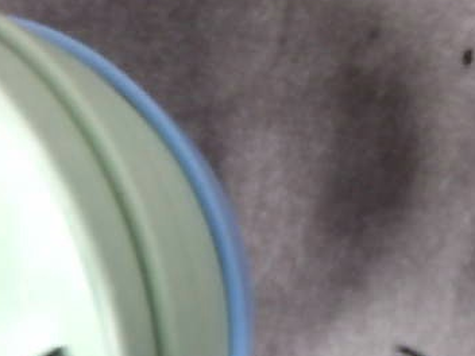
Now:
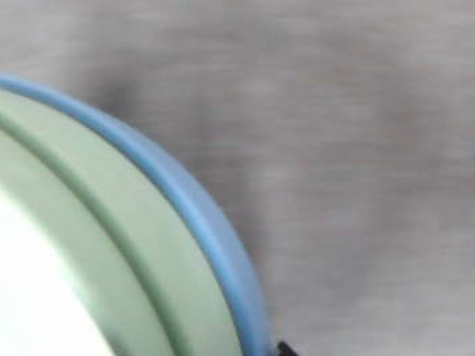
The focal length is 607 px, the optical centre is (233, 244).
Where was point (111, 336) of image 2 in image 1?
moved
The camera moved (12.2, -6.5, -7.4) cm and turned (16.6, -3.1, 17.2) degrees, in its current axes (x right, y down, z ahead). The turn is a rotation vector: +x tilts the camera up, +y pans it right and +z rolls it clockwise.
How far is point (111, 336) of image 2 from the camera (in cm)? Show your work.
Same point in image 1: it moved, so can't triangulate
Depth by eye: about 8.0 cm
